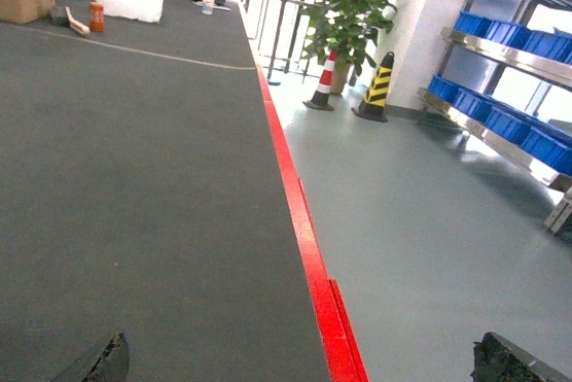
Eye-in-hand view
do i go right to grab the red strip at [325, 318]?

yep

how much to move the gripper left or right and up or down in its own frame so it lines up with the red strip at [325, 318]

It's 0.068 metres right and 0.236 metres down in the gripper's frame.

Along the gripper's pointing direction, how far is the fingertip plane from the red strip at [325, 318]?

That'd be 0.266 metres.

